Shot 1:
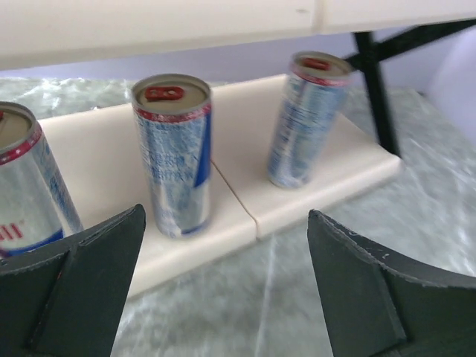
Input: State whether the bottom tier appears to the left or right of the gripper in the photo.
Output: left
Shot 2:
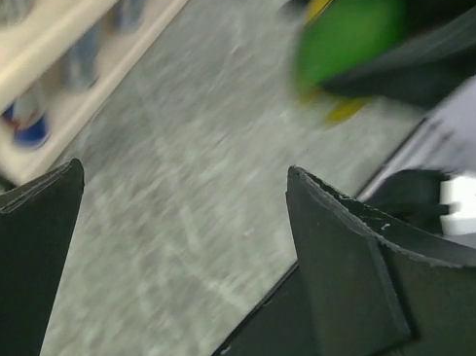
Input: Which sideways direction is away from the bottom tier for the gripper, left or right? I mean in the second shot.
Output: right
